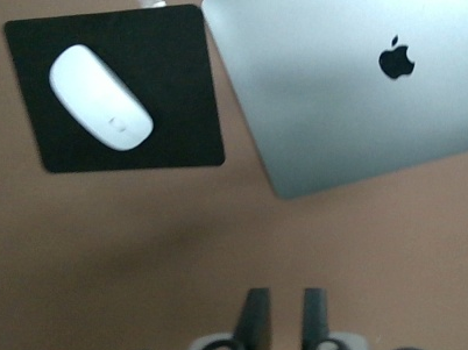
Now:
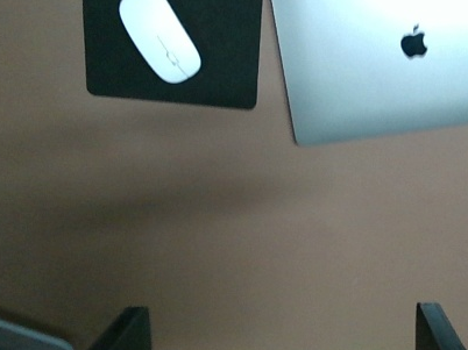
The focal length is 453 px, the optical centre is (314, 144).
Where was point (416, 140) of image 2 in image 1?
[421, 173]
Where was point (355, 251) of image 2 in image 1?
[371, 306]
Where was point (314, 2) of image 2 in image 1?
[266, 31]
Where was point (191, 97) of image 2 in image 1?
[151, 161]
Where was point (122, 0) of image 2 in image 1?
[52, 69]
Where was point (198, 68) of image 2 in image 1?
[151, 128]
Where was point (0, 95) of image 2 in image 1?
out of view
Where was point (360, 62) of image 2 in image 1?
[334, 92]
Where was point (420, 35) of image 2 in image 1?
[402, 48]
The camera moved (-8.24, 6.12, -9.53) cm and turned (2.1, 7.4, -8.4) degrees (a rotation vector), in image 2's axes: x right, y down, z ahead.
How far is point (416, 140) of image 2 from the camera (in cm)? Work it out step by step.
Match in image 1: (421, 173)
Lens distortion: small
Corrected for the turn = (421, 173) rotated by (-2.1, -7.4, 8.4) degrees = (355, 200)
Disparity in x = 355 - 416 = -61 px
Pixels from centre = 355 - 314 = 41 px
Depth = (focal length * move right - pixels from centre * move ahead) / disparity = (453 * (-8.24) - 41 * (-9.53)) / (-61) = (-3732.72 - (-390.73)) / (-61) = -3341.99 / (-61) = 54.8 cm
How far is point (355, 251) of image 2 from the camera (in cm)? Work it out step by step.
Match in image 1: (371, 306)
Lens distortion: small
Corrected for the turn = (371, 306) rotated by (-2.1, -7.4, 8.4) degrees = (287, 327)
Disparity in y = 327 - 251 = 76 px
Pixels from centre = 327 - 144 = 183 px
Depth = (focal length * move down - pixels from centre * move ahead) / disparity = (453 * 6.12 - 183 * (-9.53)) / 76 = (2772.36 - (-1743.99)) / 76 = 4516.35 / 76 = 59.4 cm
